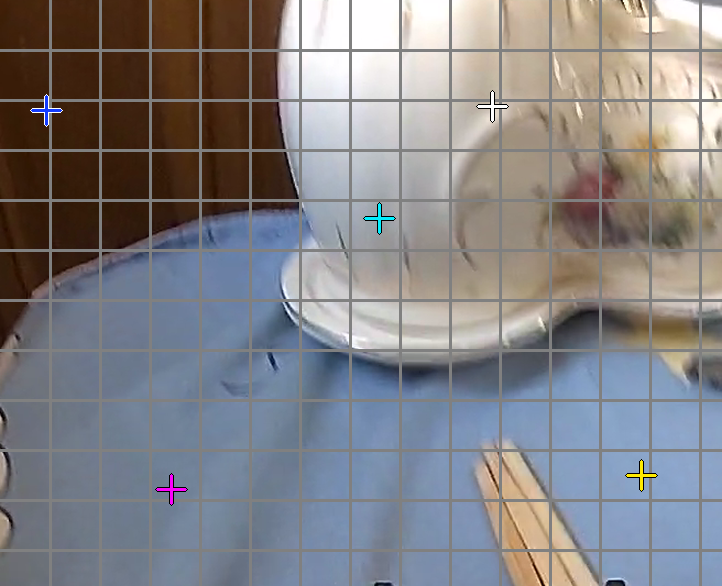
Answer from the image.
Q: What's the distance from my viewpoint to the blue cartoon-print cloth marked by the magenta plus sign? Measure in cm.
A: 17.5
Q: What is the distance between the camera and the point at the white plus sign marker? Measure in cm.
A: 16.4
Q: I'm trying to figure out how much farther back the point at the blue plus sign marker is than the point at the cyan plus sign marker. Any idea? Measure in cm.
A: 20.0
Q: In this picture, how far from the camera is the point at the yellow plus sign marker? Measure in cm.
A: 17.3
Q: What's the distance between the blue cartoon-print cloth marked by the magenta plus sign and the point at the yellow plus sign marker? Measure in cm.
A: 13.1
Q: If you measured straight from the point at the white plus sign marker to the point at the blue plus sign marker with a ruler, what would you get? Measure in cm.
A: 32.9
